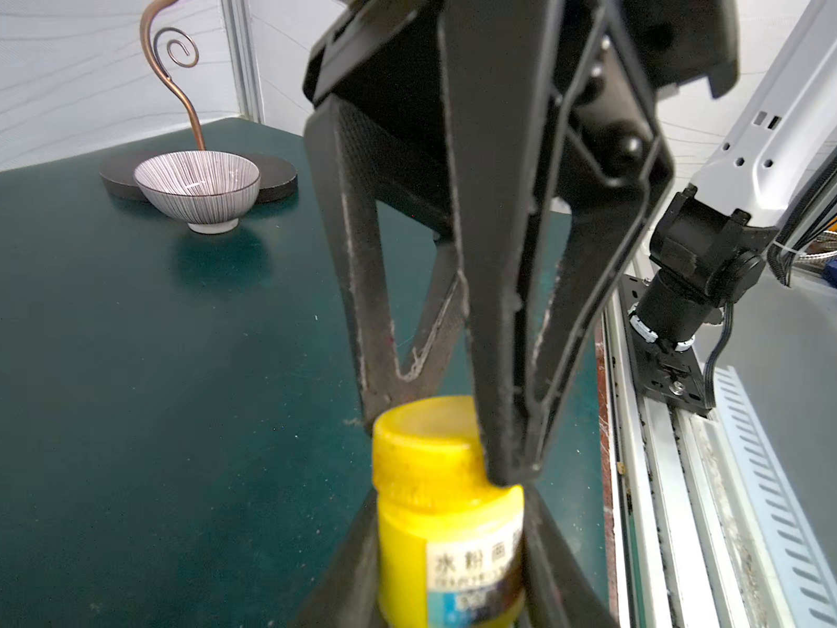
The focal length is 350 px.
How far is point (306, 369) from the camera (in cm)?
28.2
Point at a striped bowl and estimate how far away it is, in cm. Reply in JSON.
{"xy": [192, 179], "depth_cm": 40.3}
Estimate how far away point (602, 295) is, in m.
0.082
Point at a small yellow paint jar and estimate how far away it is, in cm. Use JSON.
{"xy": [450, 519], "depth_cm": 6.8}
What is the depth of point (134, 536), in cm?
18.5
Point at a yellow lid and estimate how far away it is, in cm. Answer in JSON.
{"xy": [429, 474], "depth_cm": 6.8}
